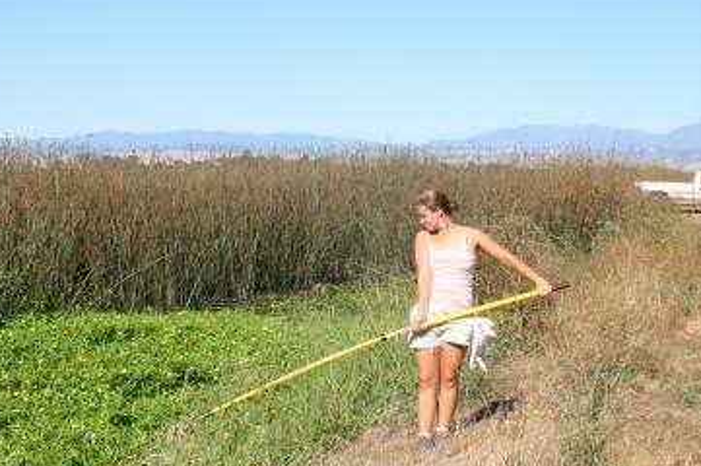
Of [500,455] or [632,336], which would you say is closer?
[500,455]

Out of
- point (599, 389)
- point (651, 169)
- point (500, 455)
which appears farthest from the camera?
point (651, 169)

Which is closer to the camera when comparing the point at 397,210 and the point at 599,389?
the point at 599,389

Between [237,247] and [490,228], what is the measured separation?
3.70 m

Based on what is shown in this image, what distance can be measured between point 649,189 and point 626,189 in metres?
9.91

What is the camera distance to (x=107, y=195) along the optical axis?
13.5 metres

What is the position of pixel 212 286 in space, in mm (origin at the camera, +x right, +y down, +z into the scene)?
(-1864, 719, 14805)

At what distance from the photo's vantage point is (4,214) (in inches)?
481

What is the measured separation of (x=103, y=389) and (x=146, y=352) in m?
1.50

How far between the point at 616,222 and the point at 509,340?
8.62 metres

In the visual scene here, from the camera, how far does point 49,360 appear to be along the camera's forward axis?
869cm

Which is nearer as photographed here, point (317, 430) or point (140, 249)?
point (317, 430)

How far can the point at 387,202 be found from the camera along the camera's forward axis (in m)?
17.9

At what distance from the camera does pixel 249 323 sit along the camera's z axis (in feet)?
36.7

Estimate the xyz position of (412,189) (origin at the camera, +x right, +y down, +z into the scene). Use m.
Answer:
(1.09, -0.77, 19.09)

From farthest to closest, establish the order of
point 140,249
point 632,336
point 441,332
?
point 140,249 → point 632,336 → point 441,332

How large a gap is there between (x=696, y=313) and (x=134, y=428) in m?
7.70

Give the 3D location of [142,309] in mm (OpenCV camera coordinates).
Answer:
(-2587, 952, 13644)

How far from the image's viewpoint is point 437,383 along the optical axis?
7.23 metres

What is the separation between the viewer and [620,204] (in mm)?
19143

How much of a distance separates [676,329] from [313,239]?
6266 mm

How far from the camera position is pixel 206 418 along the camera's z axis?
7303 mm

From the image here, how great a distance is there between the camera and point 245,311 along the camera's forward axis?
43.1 feet
